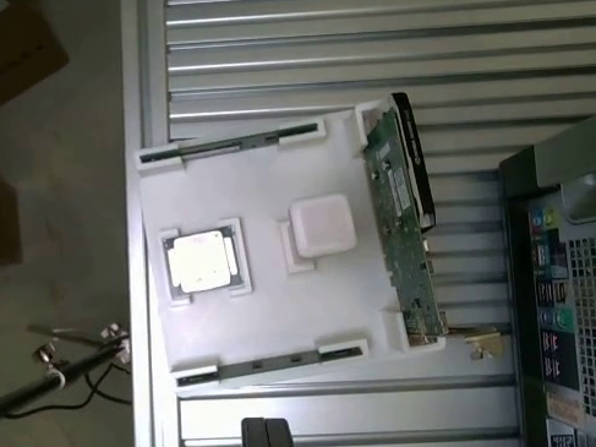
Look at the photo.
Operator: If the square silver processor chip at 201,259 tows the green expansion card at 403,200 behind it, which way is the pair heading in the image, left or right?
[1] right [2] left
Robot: 2
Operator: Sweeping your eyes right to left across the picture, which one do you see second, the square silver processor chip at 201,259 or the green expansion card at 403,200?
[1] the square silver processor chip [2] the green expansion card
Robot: 1
